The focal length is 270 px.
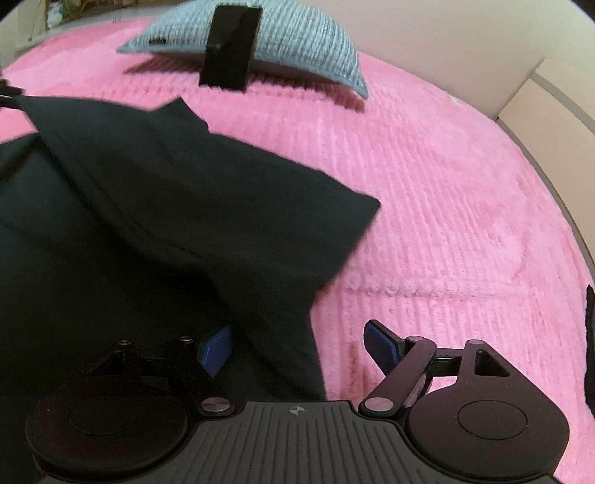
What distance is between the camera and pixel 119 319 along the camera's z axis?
11.6 centimetres

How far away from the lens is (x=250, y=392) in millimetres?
116

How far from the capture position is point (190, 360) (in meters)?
0.079

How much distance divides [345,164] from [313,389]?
0.683 feet

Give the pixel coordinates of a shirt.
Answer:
[156, 208]

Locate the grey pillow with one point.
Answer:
(298, 41)

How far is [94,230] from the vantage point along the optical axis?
0.428 feet

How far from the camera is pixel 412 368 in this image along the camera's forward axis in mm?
74

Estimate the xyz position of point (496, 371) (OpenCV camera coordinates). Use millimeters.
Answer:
(69, 38, 70)

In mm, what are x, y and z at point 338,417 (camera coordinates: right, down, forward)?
(10, 35, 54)

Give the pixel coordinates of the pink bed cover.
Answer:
[446,208]

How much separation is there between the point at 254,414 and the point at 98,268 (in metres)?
0.121

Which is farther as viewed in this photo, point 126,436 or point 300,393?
point 300,393

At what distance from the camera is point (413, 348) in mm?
88

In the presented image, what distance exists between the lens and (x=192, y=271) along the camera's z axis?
130mm

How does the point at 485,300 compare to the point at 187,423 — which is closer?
the point at 187,423

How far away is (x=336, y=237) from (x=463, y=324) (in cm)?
12.5

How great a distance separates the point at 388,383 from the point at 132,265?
0.130 meters

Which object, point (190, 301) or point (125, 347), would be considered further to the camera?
point (190, 301)

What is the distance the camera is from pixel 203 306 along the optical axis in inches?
5.18
